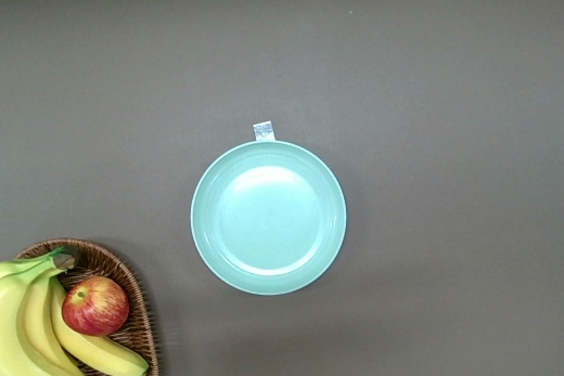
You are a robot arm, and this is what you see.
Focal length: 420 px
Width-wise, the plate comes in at one hundred ninety-eight millimetres.
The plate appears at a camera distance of five hundred fifty-two millimetres.
